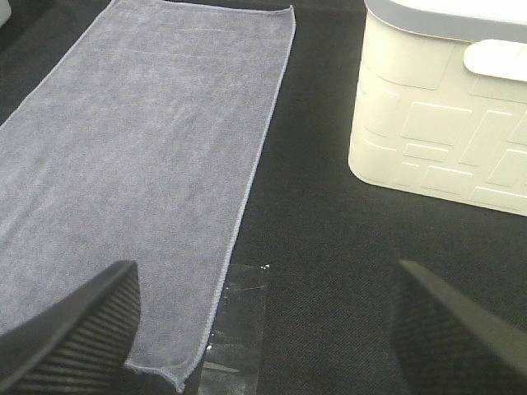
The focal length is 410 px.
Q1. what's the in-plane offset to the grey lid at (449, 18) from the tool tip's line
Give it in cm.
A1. 12.9 centimeters right; 7.6 centimeters up

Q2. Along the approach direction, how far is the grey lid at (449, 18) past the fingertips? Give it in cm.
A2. around 19.8 centimeters

